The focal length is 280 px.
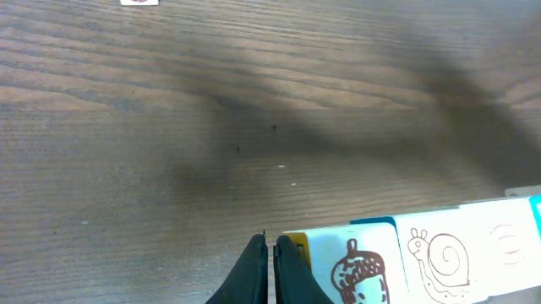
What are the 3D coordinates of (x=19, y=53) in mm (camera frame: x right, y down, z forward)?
(-192, -75, 205)

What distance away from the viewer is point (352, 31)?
302mm

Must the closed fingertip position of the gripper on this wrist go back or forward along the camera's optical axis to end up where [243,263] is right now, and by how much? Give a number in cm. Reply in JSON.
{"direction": "back", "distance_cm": 2.4}

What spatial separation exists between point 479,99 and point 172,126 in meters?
0.345

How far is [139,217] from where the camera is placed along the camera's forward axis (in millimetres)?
192

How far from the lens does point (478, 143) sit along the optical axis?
30.0cm

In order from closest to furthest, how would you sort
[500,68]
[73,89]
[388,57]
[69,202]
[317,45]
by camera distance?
[69,202] < [73,89] < [317,45] < [388,57] < [500,68]

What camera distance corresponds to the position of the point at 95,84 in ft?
0.698

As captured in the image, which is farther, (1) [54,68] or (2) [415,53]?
(2) [415,53]

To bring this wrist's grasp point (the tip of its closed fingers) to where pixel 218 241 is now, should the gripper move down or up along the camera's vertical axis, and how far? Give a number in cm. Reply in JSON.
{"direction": "down", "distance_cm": 3.1}

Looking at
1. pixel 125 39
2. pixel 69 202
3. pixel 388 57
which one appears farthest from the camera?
pixel 388 57

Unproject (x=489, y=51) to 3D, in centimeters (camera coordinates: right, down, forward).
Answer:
(28.5, -13.4, 35.6)

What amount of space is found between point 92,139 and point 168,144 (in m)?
0.053

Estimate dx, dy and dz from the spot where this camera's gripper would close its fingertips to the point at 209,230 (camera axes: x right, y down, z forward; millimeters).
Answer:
(-46, 23, 106)

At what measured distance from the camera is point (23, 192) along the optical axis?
0.588 feet

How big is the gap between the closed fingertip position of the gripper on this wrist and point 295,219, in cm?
12.9

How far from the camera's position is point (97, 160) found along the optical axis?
19.7 centimetres

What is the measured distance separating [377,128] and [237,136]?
138mm

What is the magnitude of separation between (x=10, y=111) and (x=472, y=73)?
1.504ft

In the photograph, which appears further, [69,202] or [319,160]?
[319,160]

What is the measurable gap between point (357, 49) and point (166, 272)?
0.277m

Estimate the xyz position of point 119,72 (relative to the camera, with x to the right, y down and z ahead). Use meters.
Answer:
(-0.124, -0.066, 0.221)

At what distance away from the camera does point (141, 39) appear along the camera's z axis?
0.235 metres

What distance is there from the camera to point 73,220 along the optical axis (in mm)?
181

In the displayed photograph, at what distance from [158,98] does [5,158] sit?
10.7 cm

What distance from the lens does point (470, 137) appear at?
0.982 ft

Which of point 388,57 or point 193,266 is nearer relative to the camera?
point 193,266
